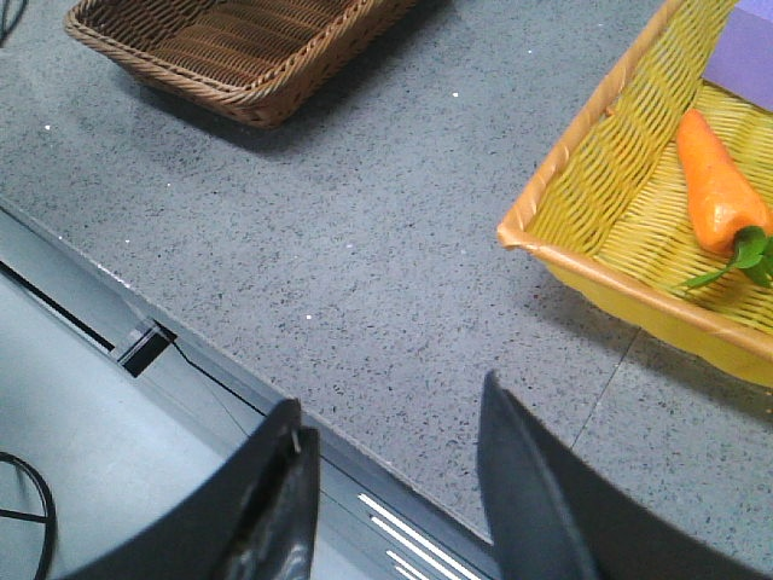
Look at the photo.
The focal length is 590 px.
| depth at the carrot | 0.350 m |
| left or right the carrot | right |
